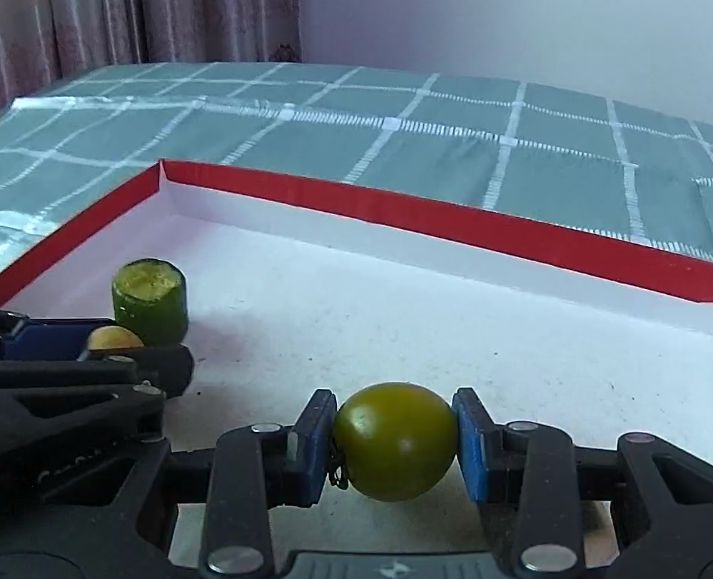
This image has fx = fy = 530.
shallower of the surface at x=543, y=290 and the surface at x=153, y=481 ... the surface at x=153, y=481
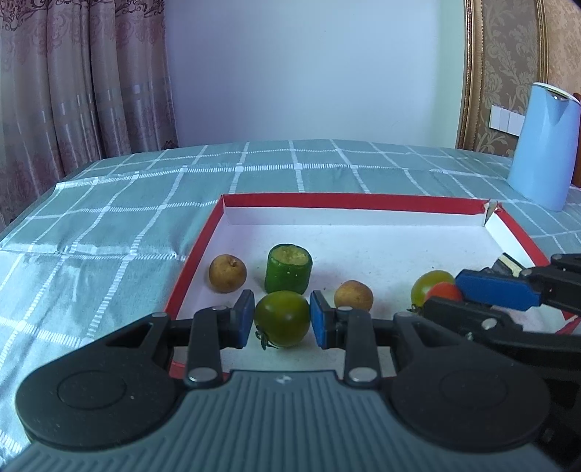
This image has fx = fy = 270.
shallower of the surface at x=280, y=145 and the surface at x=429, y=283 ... the surface at x=429, y=283
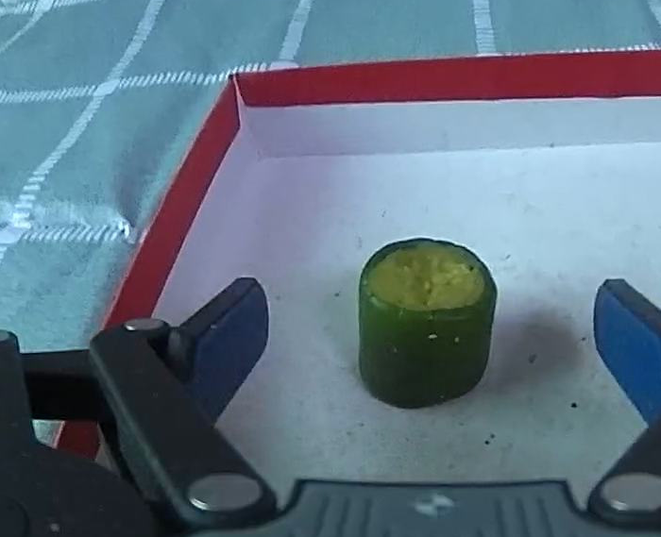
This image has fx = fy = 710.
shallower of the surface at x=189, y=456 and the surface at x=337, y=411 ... the surface at x=189, y=456
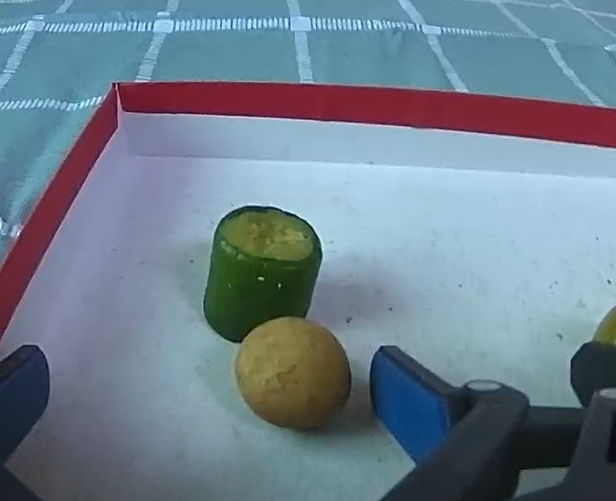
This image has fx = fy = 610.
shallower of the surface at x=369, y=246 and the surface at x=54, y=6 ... the surface at x=369, y=246
